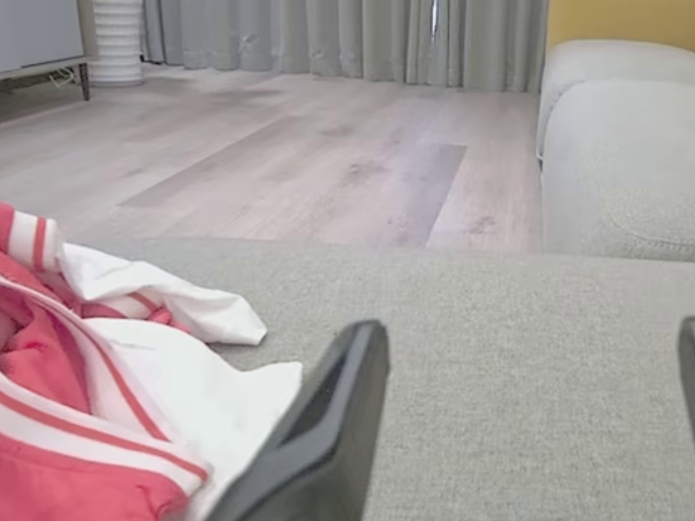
Checking: how far is pixel 54,379 from my camera right now?
1: 15.6 centimetres
2: 8.3 centimetres
3: 29.6 centimetres
Answer: 3
Depth of pixel 394,166 from the viewer?
1: 221.5 centimetres
2: 480.5 centimetres
Answer: 1
Tell me the distance from the viewpoint to pixel 682,229.
1: 30.4 centimetres
2: 65.6 centimetres
3: 14.1 centimetres
4: 141.4 centimetres
Answer: 2
Tell me whether pixel 96,316 is closer to the camera than pixel 447,89.
1: No
2: Yes
Answer: 2
What distance separates pixel 471,376 from pixel 96,316?
1: 131.2 centimetres
2: 17.0 centimetres
3: 66.4 centimetres
4: 33.6 centimetres
Answer: 2
